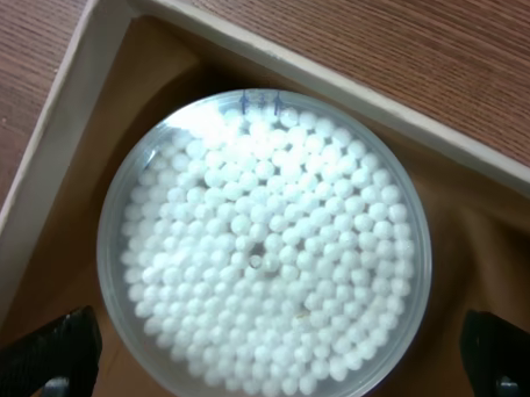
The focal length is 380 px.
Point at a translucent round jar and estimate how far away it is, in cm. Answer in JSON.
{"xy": [263, 243], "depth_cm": 9.0}
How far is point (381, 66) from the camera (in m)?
0.16
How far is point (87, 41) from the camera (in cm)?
7.0
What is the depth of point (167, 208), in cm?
9.1
